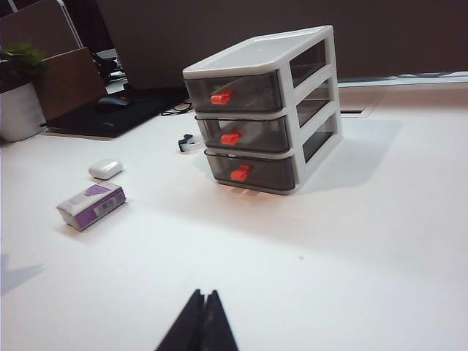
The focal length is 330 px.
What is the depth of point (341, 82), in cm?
71.3
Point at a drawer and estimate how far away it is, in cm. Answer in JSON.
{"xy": [227, 133], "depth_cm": 41.5}
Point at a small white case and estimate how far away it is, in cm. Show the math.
Pixel: (104, 168)
Opposite edges: (92, 175), (120, 161)
Size in pixels = √((120 - 92)² + (175 - 161)²) = 31 px
Physical size ≈ 5.2 cm
Depth = focal length · physical size / size in pixels = 330 · 5.2 / 31 = 55.4 cm
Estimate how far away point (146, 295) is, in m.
0.320
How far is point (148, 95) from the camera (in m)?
0.978
